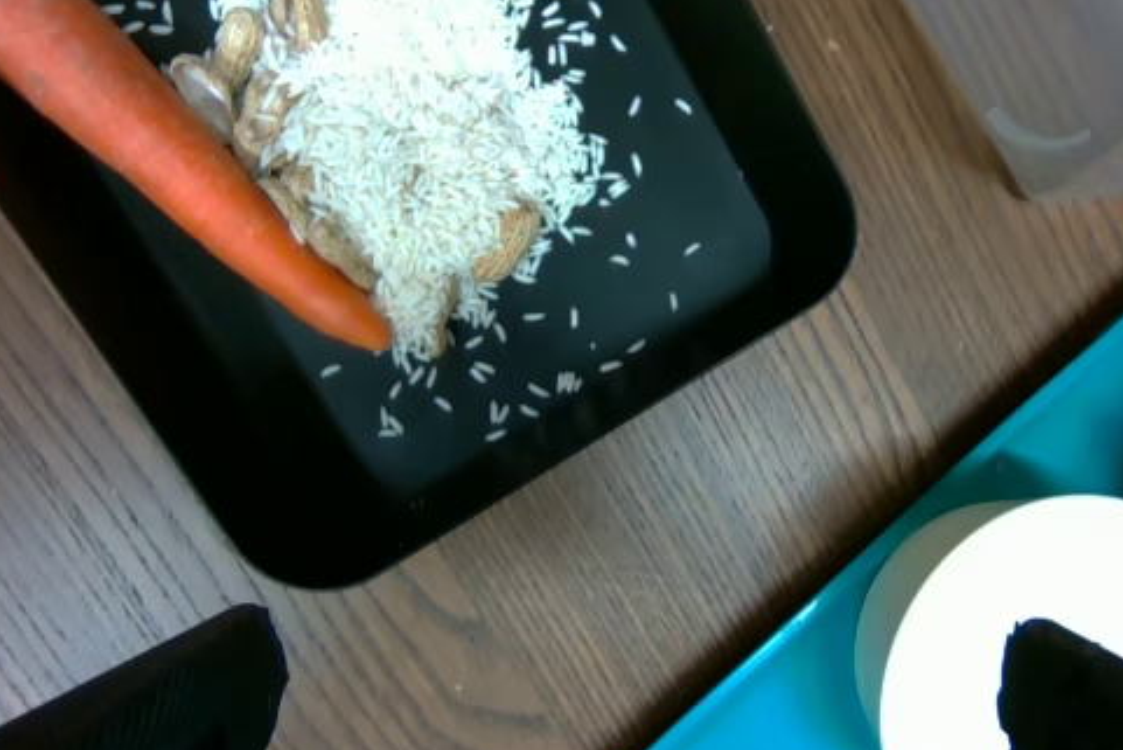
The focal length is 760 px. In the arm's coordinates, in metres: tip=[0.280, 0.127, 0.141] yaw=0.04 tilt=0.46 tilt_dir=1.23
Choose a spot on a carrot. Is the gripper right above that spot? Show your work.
Carrot: at (38, 31)
Where the gripper would land: (558, 468)
Error right in the image: about -0.130 m
Error up in the image: about 0.114 m
Image right, in the arm's axes = (cos(yaw), sin(yaw)) = (cos(0.04), sin(0.04)) = (0.999, 0.040)
Image up, in the arm's axes = (-sin(yaw), cos(yaw)) = (-0.040, 0.999)
Move = error right * image right + error up * image up = -0.130 * (0.999, 0.040) + 0.114 * (-0.040, 0.999) = (-0.134, 0.109) m
Target = tip + move = (0.280, 0.127) + (-0.134, 0.109) = (0.146, 0.236) m
Length of the move = sqrt((-0.134)^2 + 0.109^2) = 0.173 m
Lined up (within 0.02 m)? 0.173 >= 0.02, so no
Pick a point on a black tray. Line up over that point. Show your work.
Black tray: at (328, 496)
Where the gripper would land: (558, 468)
Error right in the image: about -0.069 m
Error up in the image: about -0.006 m
Image right, in the arm's axes = (cos(yaw), sin(yaw)) = (cos(0.04), sin(0.04)) = (0.999, 0.040)
Image up, in the arm's axes = (-sin(yaw), cos(yaw)) = (-0.040, 0.999)
Move = error right * image right + error up * image up = -0.069 * (0.999, 0.040) + (-0.006) * (-0.040, 0.999) = (-0.069, -0.009) m
Target = tip + move = (0.280, 0.127) + (-0.069, -0.009) = (0.211, 0.118) m
Length of the move = sqrt((-0.069)^2 + (-0.009)^2) = 0.070 m
Lined up before moving (within 0.02 m)? 0.070 >= 0.02, so no
